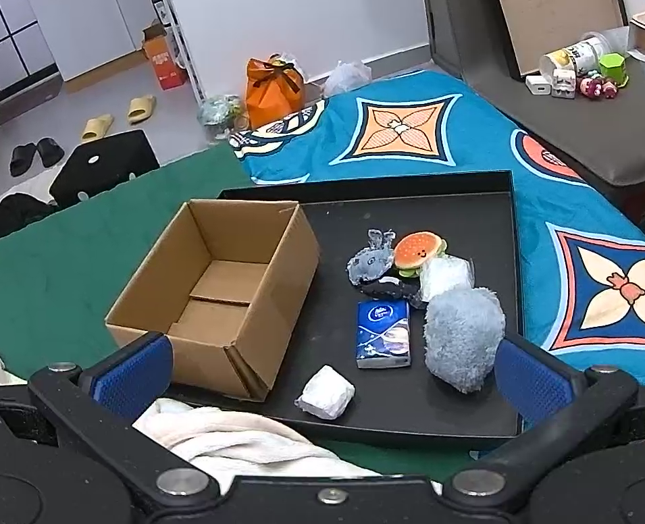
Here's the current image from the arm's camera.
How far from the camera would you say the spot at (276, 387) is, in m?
Maybe 0.49 metres.

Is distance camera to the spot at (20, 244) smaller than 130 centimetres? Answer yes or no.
yes

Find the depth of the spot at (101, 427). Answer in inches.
Roughly 3 inches.

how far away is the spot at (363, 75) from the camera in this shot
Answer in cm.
The spot at (363, 75) sits about 162 centimetres away.

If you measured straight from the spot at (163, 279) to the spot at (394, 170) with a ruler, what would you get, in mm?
About 351 millimetres apart.

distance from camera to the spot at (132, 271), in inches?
Close to 27 inches.

